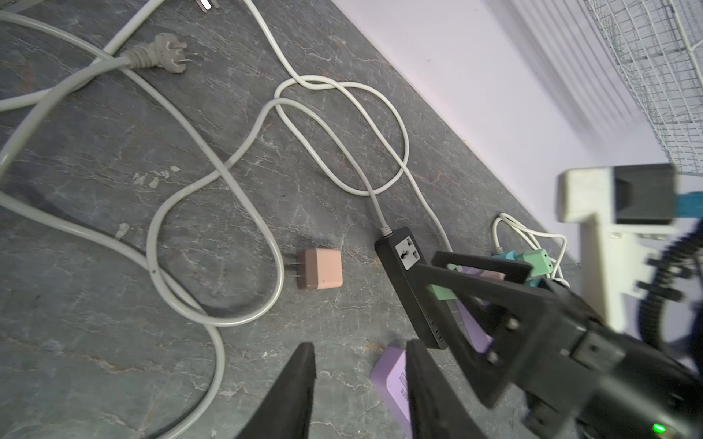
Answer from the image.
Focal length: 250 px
1. Guess how far the spot at pixel 128,421 is from the lens. In cm, please. Answer in a sentence.
The camera's distance to the spot at pixel 128,421 comes out to 18.3cm.
2. Guess how far the spot at pixel 186,323 is from the lens. In cm, please. Tell me briefly.
The depth of the spot at pixel 186,323 is 21.6cm.
3. what's the real distance the spot at pixel 128,421 to the spot at pixel 621,189
In cm, please. Use a full sentence.
The distance separating the spot at pixel 128,421 and the spot at pixel 621,189 is roughly 35.7cm.
4. Is the spot at pixel 543,266 nearer to the point the photo was taken from than the spot at pixel 621,189?
Nope
5. how far between the spot at pixel 186,323 and the spot at pixel 83,35
In cm, please. Use a full sentence.
The spot at pixel 83,35 lies at a distance from the spot at pixel 186,323 of about 27.0cm.
